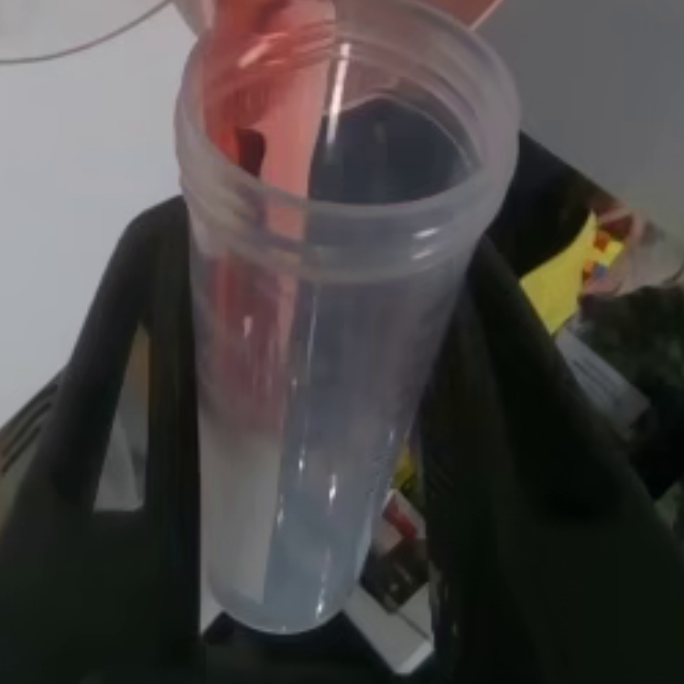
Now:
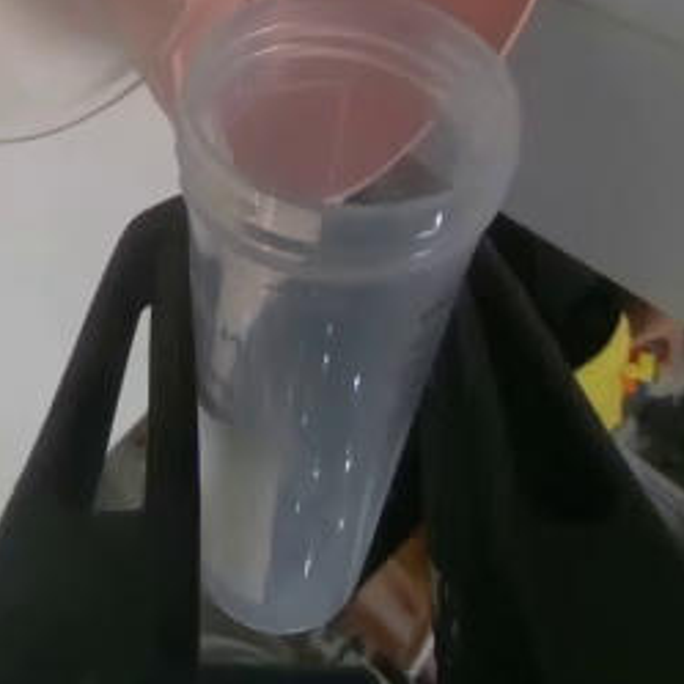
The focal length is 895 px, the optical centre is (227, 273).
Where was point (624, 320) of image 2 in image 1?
[592, 220]
